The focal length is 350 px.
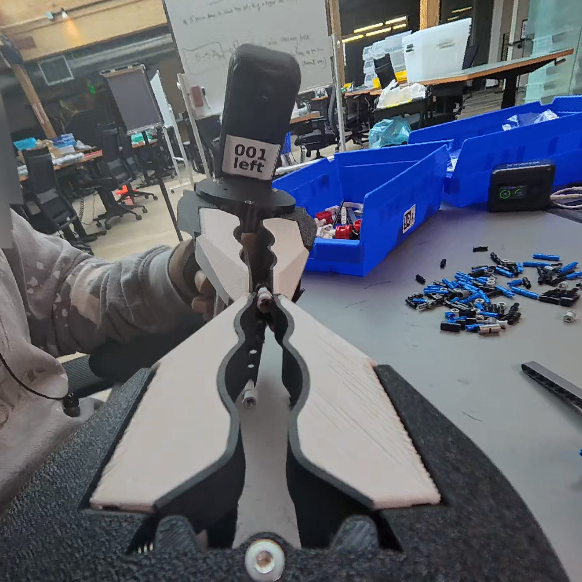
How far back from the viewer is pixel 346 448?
2.78 inches

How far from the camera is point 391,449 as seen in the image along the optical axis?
0.071m

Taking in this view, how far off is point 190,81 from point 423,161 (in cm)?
215.7

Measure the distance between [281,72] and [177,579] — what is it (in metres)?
0.255

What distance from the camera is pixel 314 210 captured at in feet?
2.200

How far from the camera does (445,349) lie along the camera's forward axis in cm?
31.3

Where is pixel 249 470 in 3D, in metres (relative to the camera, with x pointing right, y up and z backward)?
(-0.030, -0.126, -0.231)

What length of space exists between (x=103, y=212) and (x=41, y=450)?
537.4cm

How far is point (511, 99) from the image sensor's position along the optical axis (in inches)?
120.82

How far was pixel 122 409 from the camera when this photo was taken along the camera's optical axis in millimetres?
77

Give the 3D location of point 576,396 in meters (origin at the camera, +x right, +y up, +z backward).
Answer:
(0.181, -0.069, -0.231)

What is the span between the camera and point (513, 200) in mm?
555

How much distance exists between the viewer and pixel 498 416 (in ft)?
0.795

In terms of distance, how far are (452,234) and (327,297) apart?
0.226 meters

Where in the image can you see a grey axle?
[250, 396]

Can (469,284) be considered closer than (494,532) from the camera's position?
No
